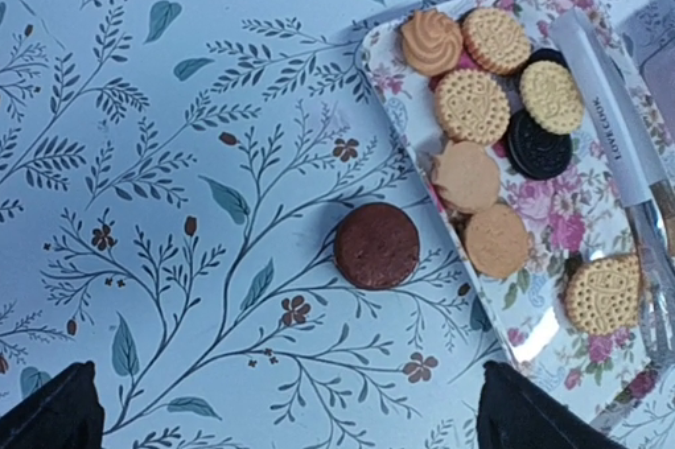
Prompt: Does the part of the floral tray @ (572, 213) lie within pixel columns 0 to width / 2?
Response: No.

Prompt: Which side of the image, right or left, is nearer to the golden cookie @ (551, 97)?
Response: Right.

